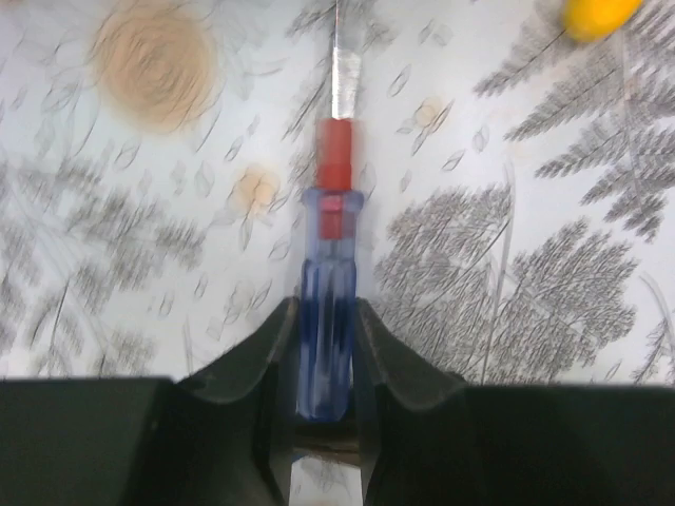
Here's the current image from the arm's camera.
How much is the distance from pixel [121, 128] to the blue-red screwdriver at pixel [329, 237]? Roughly is fine. Pixel [121, 128] and the blue-red screwdriver at pixel [329, 237] are 8 cm apart.
Tell me the distance between pixel [129, 110] and pixel [650, 233]. Roughly is fine. In the real scene, pixel [129, 110] and pixel [650, 233] are separated by 19 cm, point to point.
At what distance from the camera does the blue-red screwdriver at pixel [329, 237] appear? Roughly is fine. The distance from the camera to the blue-red screwdriver at pixel [329, 237] comes out to 14 cm.
How far back from the lens is pixel [121, 128]? Roughly is fine. The distance from the camera to pixel [121, 128] comes out to 14 cm.
